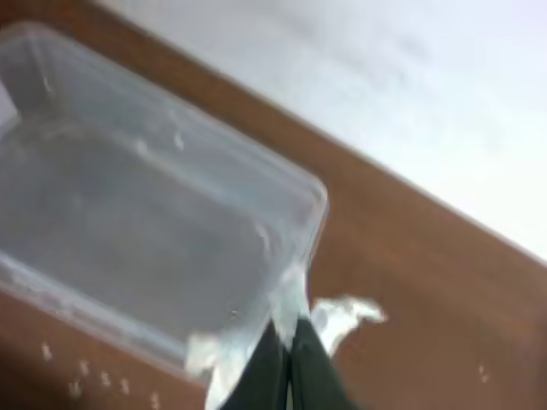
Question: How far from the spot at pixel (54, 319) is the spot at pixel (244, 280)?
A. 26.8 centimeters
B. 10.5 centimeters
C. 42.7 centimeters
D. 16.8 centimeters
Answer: D.

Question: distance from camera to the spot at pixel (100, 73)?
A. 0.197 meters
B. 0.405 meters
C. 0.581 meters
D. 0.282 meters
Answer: B.

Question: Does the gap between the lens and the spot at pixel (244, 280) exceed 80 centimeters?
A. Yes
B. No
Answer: B.

